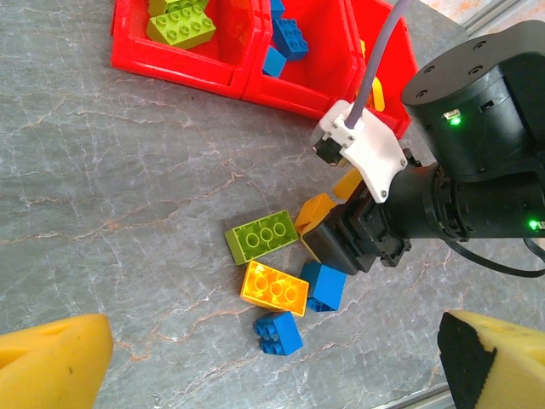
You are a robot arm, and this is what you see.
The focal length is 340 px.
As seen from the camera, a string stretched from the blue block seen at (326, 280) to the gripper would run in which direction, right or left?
left

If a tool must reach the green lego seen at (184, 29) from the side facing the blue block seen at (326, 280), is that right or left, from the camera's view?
right

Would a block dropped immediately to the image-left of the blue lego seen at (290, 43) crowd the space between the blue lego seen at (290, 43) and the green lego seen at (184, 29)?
yes

